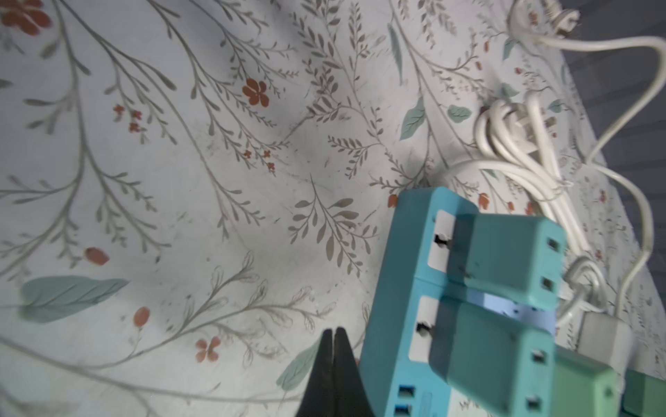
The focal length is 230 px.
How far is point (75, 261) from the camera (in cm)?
9.8
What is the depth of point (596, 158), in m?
0.32
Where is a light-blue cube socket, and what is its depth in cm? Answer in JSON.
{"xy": [507, 251], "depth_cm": 11.6}
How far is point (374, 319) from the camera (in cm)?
15.2
